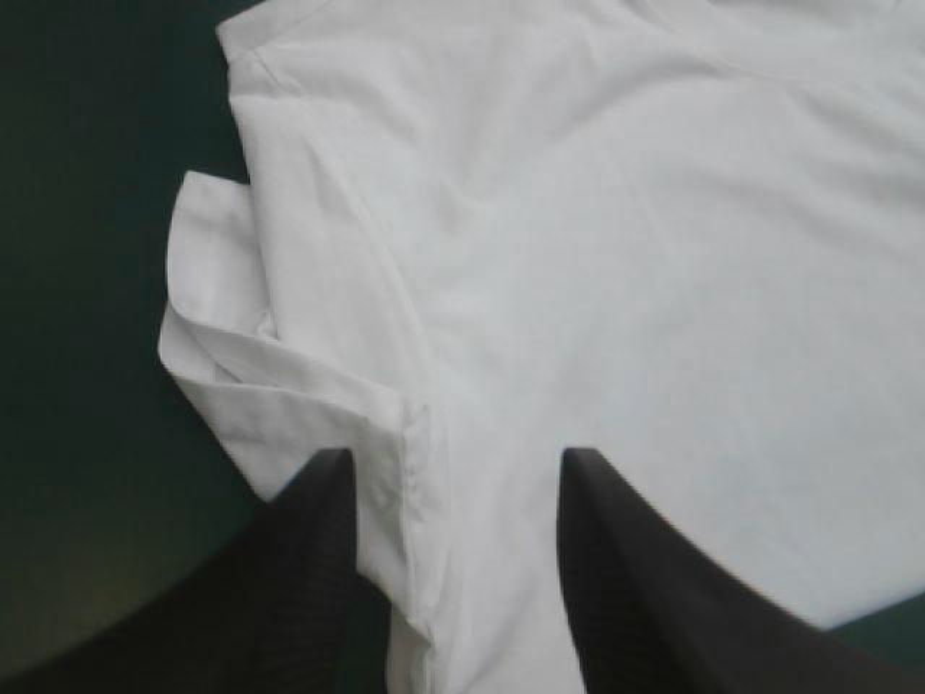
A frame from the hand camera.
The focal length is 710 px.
### In this wrist-cam shot, is the T-shirt @ (528,230) right of the fingers?
Yes.

### how far in front of the tool tip is the T-shirt @ (528,230), along the approach
0.193 m.

